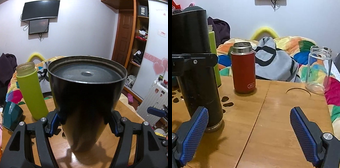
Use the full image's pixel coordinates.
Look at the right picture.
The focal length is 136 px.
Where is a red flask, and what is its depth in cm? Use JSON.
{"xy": [243, 67], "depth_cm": 32.9}
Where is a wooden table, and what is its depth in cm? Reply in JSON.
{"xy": [272, 126], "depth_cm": 24.4}
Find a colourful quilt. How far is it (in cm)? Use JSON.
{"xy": [294, 52], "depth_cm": 89.1}
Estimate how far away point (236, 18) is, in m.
1.801
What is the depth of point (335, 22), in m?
1.405
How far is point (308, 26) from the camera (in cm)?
156.8
